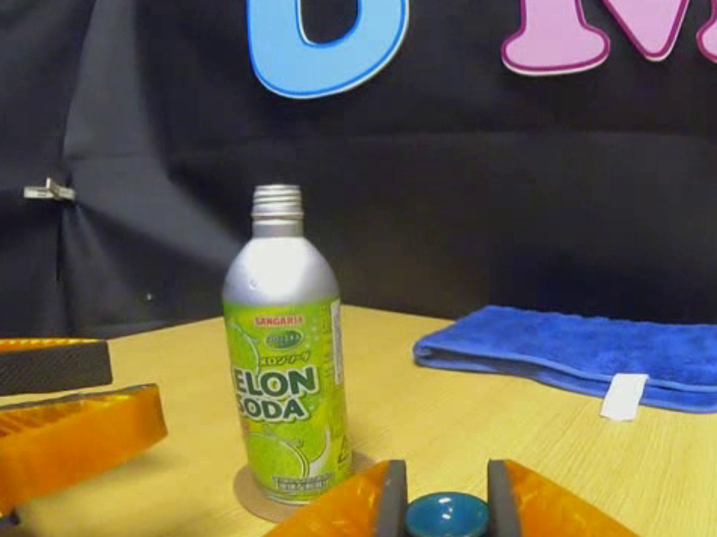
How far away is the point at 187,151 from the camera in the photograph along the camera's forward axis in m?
0.96

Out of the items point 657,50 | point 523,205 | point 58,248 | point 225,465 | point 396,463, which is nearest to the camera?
point 396,463

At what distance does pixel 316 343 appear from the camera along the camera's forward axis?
0.765 feet

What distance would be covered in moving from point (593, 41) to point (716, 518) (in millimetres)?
510

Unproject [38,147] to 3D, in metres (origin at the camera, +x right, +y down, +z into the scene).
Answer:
(-0.755, -0.300, 0.902)

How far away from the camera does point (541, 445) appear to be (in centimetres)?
31.1

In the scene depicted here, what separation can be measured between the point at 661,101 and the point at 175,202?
0.96m

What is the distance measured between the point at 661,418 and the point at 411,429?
0.674ft

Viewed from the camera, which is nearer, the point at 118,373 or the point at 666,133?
the point at 666,133

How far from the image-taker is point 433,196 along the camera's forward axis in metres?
0.63

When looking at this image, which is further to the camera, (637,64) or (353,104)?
(353,104)

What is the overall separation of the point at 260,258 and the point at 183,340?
0.45 m

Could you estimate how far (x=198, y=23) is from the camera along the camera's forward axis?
830mm

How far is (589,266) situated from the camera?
0.52 meters

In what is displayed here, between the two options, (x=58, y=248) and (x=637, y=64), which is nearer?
(x=637, y=64)

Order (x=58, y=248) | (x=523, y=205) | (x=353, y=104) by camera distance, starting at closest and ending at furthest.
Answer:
(x=523, y=205) < (x=353, y=104) < (x=58, y=248)

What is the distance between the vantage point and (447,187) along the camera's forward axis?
2.000 feet

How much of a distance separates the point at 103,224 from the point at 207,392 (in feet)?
2.44

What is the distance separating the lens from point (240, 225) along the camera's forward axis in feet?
3.01

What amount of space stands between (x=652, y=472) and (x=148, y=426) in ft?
0.96

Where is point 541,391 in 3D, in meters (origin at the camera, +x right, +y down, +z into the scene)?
(0.165, 0.131, 0.411)

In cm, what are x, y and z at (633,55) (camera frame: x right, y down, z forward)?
(27.8, -25.8, 40.0)

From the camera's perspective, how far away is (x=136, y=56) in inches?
38.12
